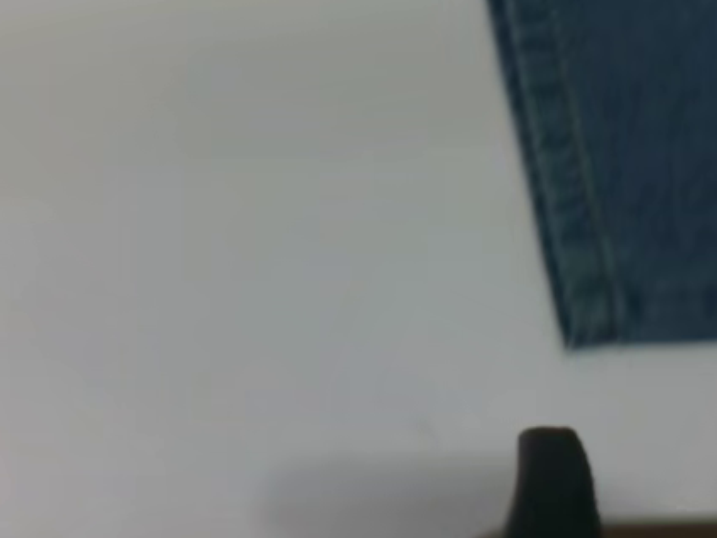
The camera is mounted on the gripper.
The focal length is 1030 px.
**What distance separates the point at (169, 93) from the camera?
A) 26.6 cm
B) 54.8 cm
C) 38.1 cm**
C) 38.1 cm

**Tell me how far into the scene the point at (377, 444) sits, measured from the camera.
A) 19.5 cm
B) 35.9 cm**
B) 35.9 cm

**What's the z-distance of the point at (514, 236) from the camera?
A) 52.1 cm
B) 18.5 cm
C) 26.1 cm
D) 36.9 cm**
D) 36.9 cm

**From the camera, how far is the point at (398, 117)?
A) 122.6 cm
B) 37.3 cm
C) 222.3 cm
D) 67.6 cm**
B) 37.3 cm

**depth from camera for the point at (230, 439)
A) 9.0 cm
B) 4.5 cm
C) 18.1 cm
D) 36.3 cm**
D) 36.3 cm

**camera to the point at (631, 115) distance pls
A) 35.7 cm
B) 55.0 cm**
A) 35.7 cm

